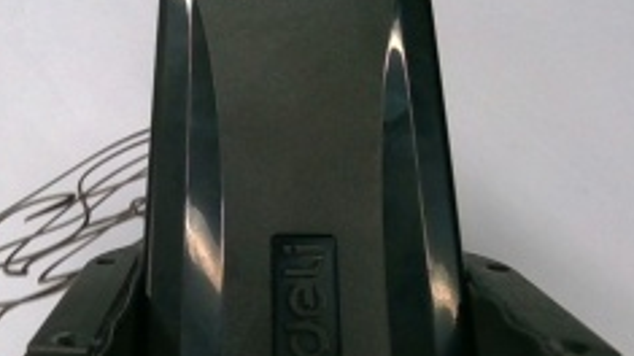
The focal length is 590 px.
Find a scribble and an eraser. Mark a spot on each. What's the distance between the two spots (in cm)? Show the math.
Scribble: pixel (49, 238), depth ~ 17.7 cm
Eraser: pixel (298, 246), depth ~ 8.1 cm
Offset in the image plane ~ 6.4 cm
Depth offset = 17.7 - 8.1 = 9.6 cm
Total distance = sqrt(offset in the image plane**2 + depth offset**2) = sqrt(6.4**2 + 9.6**2) = 11.5 cm
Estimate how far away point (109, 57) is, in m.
0.205
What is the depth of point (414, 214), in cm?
8.1
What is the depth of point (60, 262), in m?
0.173
